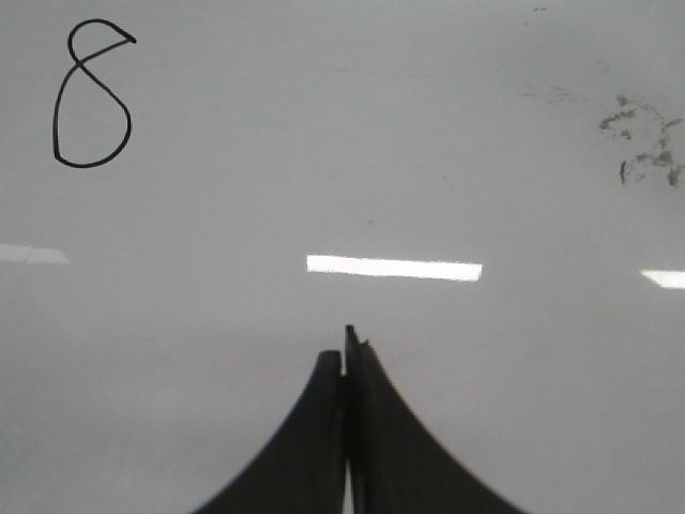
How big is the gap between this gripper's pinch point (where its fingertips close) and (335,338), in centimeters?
21.0

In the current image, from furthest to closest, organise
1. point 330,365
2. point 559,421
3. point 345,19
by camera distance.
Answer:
point 345,19 → point 559,421 → point 330,365

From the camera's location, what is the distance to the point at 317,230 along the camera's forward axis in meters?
0.33

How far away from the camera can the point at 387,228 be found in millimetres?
330

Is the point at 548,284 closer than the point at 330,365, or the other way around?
the point at 330,365

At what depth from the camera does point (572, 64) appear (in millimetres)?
338

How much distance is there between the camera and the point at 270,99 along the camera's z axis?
341 mm

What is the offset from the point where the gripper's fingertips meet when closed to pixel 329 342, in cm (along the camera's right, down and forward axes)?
(-0.9, 2.8, 20.8)

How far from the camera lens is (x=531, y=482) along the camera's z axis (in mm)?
315

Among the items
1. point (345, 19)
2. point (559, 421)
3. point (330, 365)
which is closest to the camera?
point (330, 365)

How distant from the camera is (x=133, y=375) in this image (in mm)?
325

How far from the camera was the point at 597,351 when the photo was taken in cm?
32.0

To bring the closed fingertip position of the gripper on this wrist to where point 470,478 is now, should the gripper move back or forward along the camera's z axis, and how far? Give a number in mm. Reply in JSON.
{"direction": "back", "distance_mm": 48}

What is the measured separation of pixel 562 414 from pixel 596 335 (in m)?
0.05

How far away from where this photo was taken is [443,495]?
0.06 meters

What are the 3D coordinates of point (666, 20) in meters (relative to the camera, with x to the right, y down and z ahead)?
(0.210, -0.143, 0.340)

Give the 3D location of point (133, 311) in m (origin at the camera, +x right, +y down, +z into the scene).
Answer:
(-0.128, 0.041, 0.328)

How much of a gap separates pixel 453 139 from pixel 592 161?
0.09 m

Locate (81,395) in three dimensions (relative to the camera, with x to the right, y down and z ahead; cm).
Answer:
(-15.7, 9.2, 32.5)

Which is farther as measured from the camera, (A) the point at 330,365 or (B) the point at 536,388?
(B) the point at 536,388

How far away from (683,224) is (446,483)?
330 millimetres

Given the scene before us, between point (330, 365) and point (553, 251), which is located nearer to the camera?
point (330, 365)

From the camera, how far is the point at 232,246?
331 mm

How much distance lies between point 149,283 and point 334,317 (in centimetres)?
11.7

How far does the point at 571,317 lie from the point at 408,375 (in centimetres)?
10.5

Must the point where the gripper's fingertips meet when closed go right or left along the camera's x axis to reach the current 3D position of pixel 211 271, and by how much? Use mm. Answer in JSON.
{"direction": "left", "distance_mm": 83}
